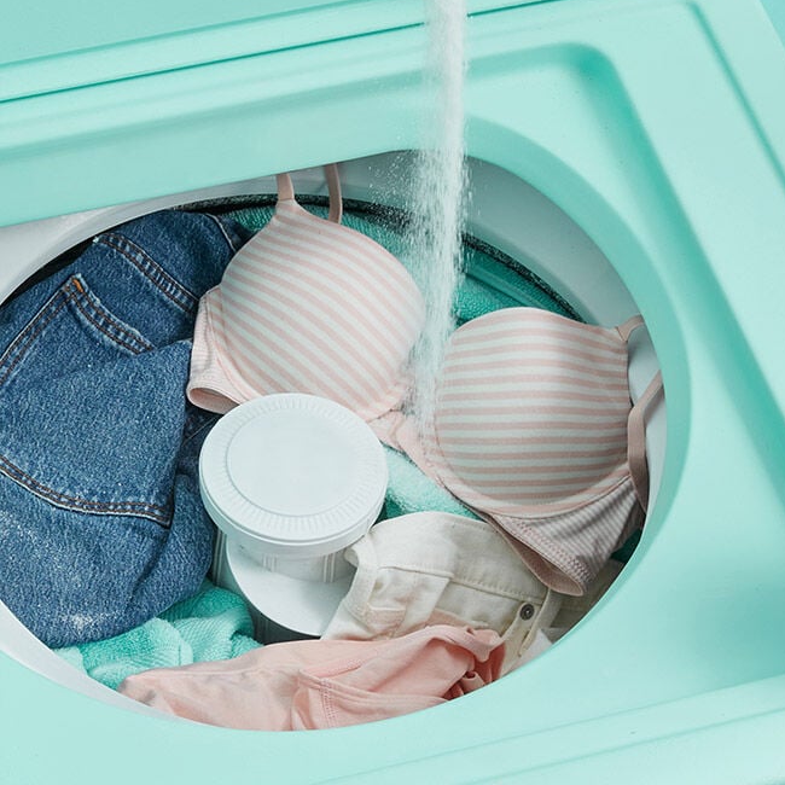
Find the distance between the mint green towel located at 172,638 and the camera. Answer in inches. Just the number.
71.4

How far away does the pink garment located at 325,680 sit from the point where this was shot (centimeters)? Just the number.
171.1

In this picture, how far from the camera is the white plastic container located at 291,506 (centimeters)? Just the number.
181.3

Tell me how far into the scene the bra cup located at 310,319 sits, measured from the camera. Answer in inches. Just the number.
75.3

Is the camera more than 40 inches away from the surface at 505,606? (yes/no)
Yes

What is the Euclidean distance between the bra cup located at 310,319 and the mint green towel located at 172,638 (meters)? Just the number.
0.244

